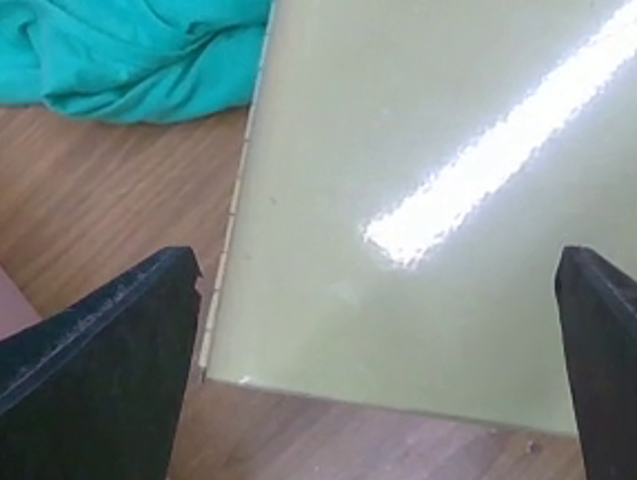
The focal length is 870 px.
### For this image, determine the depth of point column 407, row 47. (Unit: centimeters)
In this image, the depth of point column 407, row 47 is roughly 25.5 centimeters.

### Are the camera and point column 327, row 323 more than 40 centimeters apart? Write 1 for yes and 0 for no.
0

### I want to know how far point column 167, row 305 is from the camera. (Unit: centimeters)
The distance between the lens and point column 167, row 305 is 13.7 centimeters.

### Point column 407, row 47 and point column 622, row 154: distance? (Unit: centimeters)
The direct distance between point column 407, row 47 and point column 622, row 154 works out to 7.0 centimeters.

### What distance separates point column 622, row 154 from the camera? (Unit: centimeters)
The distance between the lens and point column 622, row 154 is 24.0 centimeters.

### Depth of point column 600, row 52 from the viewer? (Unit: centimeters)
In camera coordinates, point column 600, row 52 has a depth of 24.5 centimeters.

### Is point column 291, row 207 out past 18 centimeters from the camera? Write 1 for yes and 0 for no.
1

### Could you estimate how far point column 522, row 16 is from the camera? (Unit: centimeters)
The camera's distance to point column 522, row 16 comes out to 25.1 centimeters.

